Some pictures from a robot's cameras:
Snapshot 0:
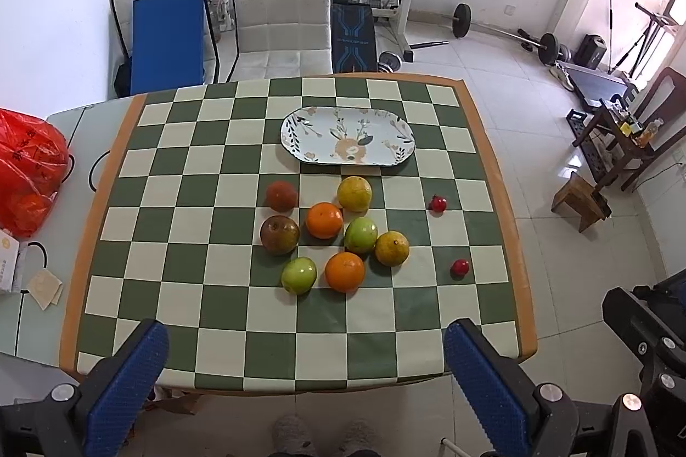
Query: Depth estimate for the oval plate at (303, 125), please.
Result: 0.691 metres
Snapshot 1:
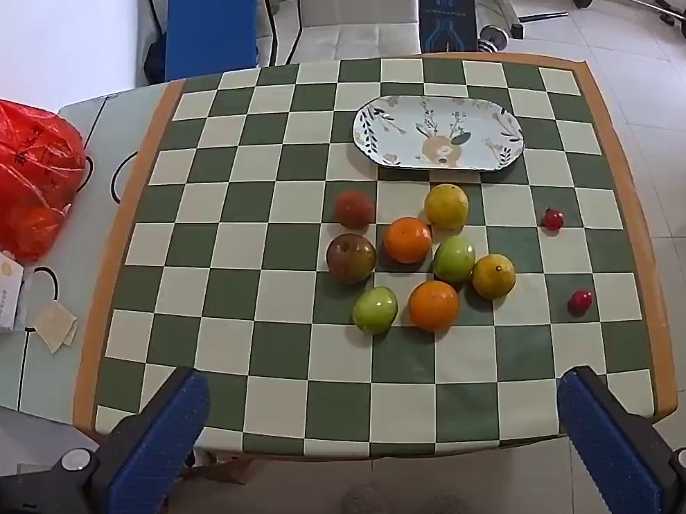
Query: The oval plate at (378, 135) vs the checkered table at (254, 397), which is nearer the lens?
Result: the checkered table
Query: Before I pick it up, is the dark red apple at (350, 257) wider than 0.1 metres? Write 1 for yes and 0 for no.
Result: 0
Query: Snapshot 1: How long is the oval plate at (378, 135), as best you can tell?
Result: 0.277 metres
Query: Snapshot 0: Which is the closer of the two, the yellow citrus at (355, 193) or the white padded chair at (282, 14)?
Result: the yellow citrus
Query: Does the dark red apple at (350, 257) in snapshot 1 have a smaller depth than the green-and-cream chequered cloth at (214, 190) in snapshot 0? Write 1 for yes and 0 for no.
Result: 1
